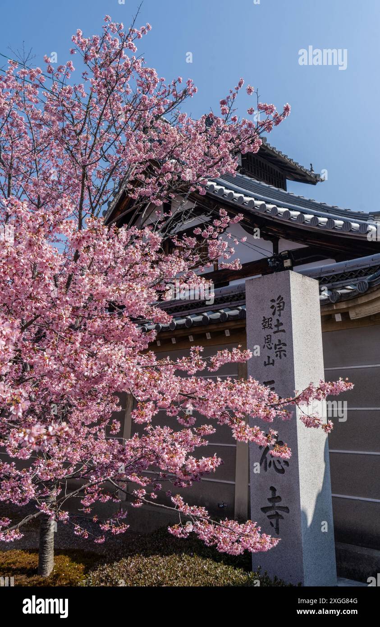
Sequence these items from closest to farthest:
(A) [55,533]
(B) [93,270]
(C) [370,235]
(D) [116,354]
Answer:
(D) [116,354], (B) [93,270], (C) [370,235], (A) [55,533]

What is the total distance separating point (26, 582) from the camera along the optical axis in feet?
20.0

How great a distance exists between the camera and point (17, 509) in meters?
11.8

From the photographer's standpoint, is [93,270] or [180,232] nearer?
[93,270]

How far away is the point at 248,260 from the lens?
976 cm

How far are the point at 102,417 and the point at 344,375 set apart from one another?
4351mm

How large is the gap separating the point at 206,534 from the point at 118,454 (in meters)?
2.00

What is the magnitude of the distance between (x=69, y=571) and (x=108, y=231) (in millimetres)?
5308

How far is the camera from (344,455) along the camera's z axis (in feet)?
22.3

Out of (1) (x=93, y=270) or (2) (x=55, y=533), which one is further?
(2) (x=55, y=533)

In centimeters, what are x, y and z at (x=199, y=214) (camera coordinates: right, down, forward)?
(26, -268, 1116)

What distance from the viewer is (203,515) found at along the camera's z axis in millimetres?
5270

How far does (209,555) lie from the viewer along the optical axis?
5.82 metres

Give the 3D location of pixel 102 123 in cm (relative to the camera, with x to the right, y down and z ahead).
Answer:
(-156, -337, 734)

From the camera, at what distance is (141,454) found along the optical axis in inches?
229

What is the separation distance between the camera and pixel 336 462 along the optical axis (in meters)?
6.84

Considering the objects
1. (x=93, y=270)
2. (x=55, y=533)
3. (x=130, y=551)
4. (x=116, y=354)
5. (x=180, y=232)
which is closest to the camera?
(x=116, y=354)

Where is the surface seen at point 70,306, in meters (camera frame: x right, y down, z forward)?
(-1.23, -0.07, 4.27)

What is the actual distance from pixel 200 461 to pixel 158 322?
3.92 metres

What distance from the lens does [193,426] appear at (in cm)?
891

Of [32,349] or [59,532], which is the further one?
[59,532]

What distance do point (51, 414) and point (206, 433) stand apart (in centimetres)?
229
